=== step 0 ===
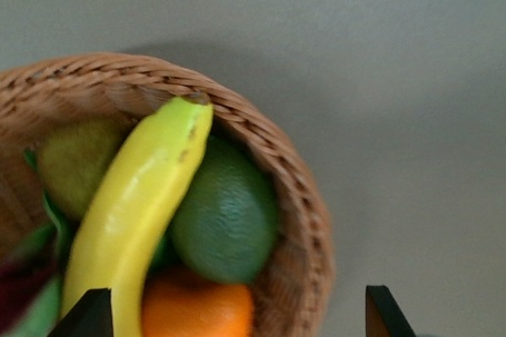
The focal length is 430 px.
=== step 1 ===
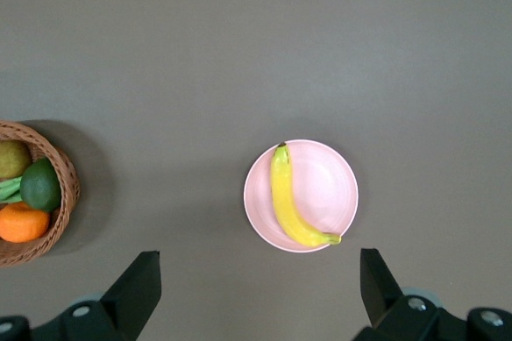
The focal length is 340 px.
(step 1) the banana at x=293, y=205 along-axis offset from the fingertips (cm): 40.4
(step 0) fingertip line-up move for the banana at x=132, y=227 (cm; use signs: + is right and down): [-5.7, -0.8]
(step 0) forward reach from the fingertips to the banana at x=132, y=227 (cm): 5.7
